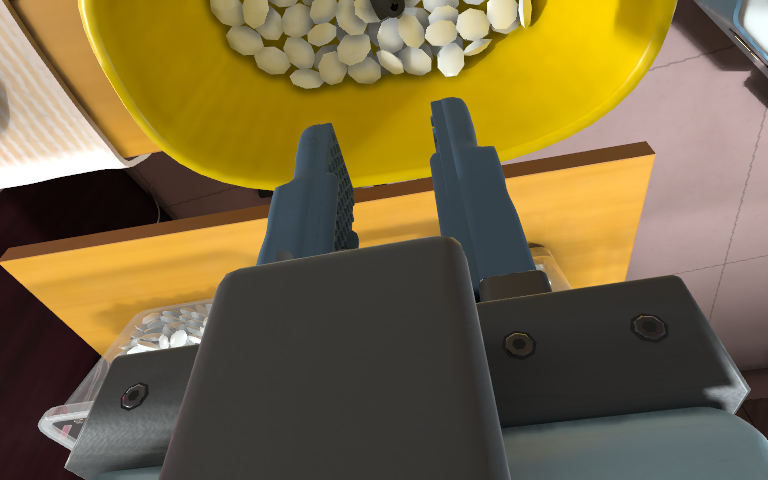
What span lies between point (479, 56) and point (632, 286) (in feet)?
0.795

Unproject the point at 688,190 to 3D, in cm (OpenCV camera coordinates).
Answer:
(66.7, -10.8, 103.6)

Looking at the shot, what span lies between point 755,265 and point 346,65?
4.436 ft

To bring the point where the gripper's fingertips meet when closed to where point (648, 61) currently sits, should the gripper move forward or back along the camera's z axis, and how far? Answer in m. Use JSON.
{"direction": "forward", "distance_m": 0.045}

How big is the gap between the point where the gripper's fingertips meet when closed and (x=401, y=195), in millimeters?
214

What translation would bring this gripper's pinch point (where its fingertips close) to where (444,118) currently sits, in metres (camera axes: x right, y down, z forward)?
(0.016, -0.005, -0.021)

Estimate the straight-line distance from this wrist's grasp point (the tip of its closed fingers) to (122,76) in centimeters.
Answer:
12.9

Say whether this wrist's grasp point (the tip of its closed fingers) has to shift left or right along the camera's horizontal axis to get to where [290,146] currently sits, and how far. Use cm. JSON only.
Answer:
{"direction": "left", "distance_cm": 5.3}

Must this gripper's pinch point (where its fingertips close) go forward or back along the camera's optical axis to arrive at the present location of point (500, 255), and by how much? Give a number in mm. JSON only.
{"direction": "back", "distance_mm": 62}

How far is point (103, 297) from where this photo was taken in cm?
44.6

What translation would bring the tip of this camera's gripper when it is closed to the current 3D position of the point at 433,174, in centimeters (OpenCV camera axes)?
(1.1, 1.3, -3.6)

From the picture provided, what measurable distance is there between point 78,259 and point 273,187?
0.890 ft

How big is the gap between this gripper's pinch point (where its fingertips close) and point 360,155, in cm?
9.7

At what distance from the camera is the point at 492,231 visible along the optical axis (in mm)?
98

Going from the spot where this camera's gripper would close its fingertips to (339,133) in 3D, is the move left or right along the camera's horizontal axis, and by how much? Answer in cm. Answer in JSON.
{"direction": "left", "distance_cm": 2.7}

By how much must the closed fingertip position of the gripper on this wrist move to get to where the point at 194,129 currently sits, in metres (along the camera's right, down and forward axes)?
(-0.097, -0.026, 0.083)

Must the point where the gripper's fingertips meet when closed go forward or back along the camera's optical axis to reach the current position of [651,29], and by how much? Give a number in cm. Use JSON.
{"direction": "forward", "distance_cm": 3.8}

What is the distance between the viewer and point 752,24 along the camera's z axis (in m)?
0.589

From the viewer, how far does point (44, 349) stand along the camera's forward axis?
27.82 inches

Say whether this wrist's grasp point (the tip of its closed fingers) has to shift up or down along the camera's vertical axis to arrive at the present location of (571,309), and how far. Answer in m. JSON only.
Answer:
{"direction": "down", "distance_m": 0.040}
